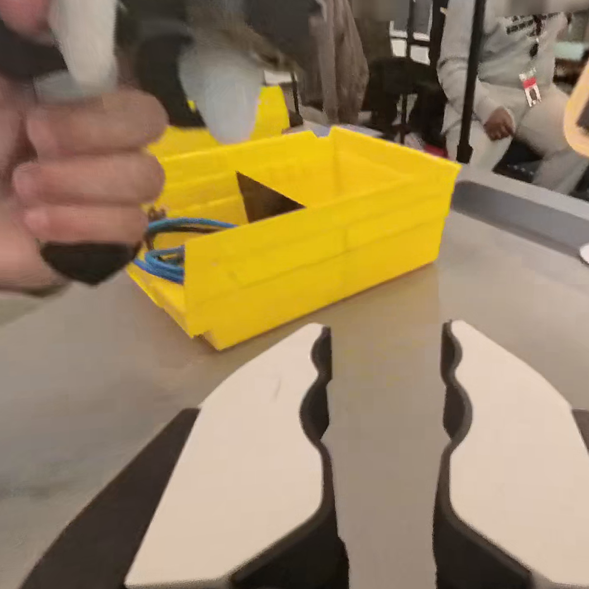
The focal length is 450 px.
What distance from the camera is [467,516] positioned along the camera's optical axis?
6.2 cm

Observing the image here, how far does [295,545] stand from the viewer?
64 millimetres

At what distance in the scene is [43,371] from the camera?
1.316ft

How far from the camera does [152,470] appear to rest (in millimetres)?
82

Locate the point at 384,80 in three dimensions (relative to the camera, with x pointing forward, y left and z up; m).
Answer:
(2.881, -0.601, 1.265)

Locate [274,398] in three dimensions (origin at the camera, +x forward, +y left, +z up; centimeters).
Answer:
(9.6, 0.3, -2.3)

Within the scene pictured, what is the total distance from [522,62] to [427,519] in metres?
2.019

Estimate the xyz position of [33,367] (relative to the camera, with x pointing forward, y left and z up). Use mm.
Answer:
(407, 197, -64)

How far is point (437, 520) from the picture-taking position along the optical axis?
68mm

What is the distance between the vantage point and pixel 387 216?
0.423 m

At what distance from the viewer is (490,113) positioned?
167.3 centimetres

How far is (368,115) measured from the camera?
10.320 feet

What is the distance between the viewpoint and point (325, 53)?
286.2 cm
